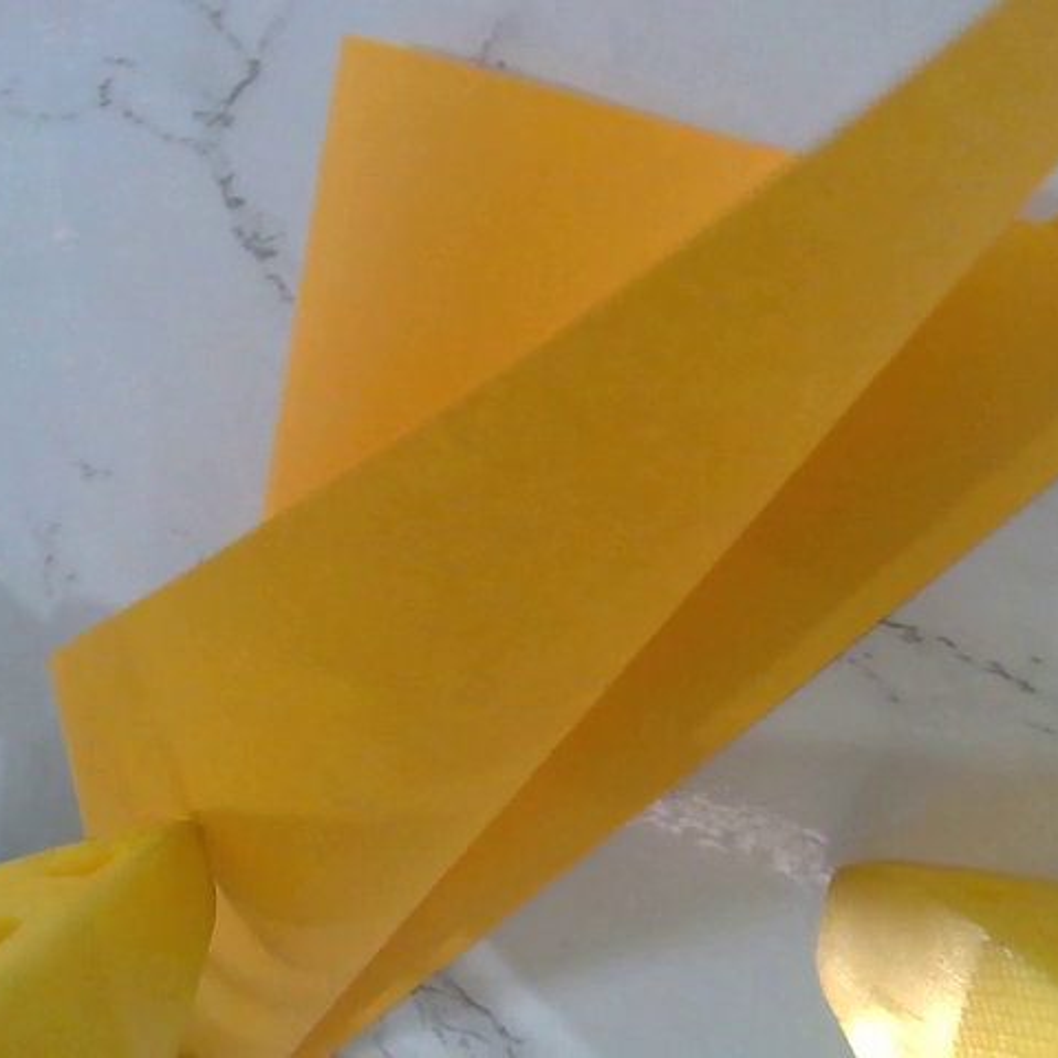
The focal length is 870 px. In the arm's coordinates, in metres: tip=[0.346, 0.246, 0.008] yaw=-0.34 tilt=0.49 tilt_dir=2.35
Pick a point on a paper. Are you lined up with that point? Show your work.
Paper: pixel (340, 695)
Going straight down, the gripper lands at: (568, 839)
Error right in the picture ≈ -0.017 m
Error up in the picture ≈ 0.022 m
Picture right, in the arm's axes = (cos(yaw), sin(yaw)) = (cos(-0.34), sin(-0.34)) = (0.943, -0.333)
Picture up, in the arm's axes = (-sin(yaw), cos(yaw)) = (0.333, 0.943)
Move = error right * picture right + error up * picture up = -0.017 * (0.943, -0.333) + 0.022 * (0.333, 0.943) = (-0.009, 0.026) m
Target = tip + move = (0.346, 0.246) + (-0.009, 0.026) = (0.337, 0.272) m
Distance to move = sqrt((-0.009)^2 + 0.026^2) = 0.028 m
Lined up (within 0.02 m)? 0.028 >= 0.02, so no
